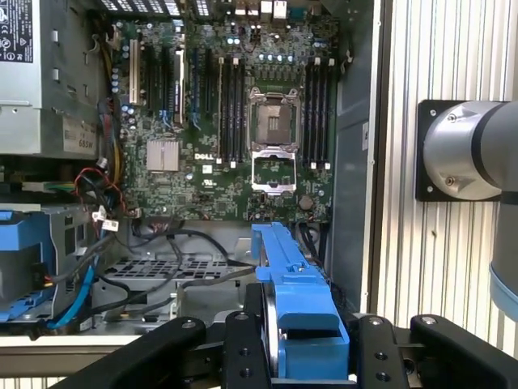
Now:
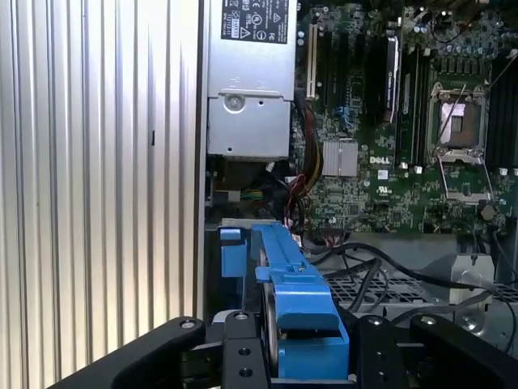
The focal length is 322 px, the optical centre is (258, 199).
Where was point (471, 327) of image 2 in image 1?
hidden
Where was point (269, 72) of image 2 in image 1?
[20, 86]
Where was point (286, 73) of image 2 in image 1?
[34, 86]
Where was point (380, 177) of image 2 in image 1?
[204, 171]
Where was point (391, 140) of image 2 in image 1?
[213, 139]
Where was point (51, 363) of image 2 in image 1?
out of view
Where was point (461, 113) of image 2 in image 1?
[277, 114]
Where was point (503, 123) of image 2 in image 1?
[317, 122]
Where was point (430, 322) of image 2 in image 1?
on the gripper
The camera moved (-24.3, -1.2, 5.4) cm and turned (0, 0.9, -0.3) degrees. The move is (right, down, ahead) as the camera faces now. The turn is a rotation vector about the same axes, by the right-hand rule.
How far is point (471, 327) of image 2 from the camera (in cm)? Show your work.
In image 1: hidden, so can't triangulate
Depth ≈ 34.4 cm
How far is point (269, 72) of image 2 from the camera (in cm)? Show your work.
In image 1: (20, 86)
Lens distortion: small
Corrected for the turn = (20, 86) rotated by (0, -0.9, 0.3) degrees = (13, 83)
Disparity in x = 13 − 269 = -256 px
Pixels from centre = 13 − 258 = -245 px
Depth = (focal length × move right − pixels from centre × move ahead) ÷ disparity = (322 × (-24.3) − (-245) × 5.4) ÷ (-256) = (-7824.6 − (-1323)) ÷ (-256) = -6501.6 ÷ (-256) = 25.4 cm
